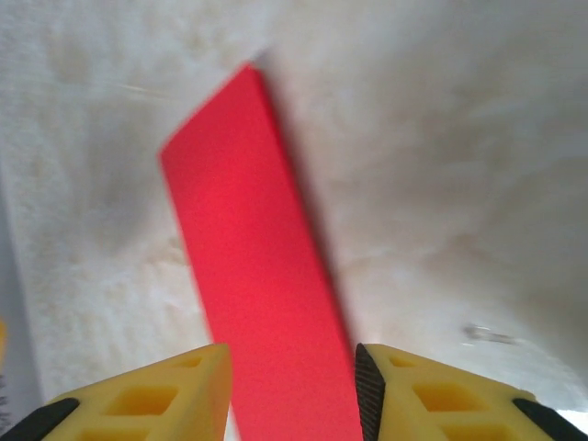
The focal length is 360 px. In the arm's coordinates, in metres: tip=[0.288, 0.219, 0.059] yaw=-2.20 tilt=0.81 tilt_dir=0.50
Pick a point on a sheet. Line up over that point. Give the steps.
Sheet: pixel (258, 258)
Where the gripper would land: (392, 308)
Offset right in the picture: about -0.061 m
Offset up in the picture: about 0.011 m
Picture right, in the arm's axes = (cos(yaw), sin(yaw)) = (cos(-2.20), sin(-2.20)) = (-0.589, -0.808)
Picture up, in the arm's axes = (-sin(yaw), cos(yaw)) = (0.808, -0.589)
Move = offset right * picture right + offset up * picture up = -0.061 * (-0.589, -0.808) + 0.011 * (0.808, -0.589) = (0.045, 0.043) m
Target = tip + move = (0.288, 0.219) + (0.045, 0.043) = (0.333, 0.262) m
Distance to move = sqrt(0.045^2 + 0.043^2) = 0.062 m
Lined up to begin with (within 0.02 m)? 0.062 >= 0.02, so no
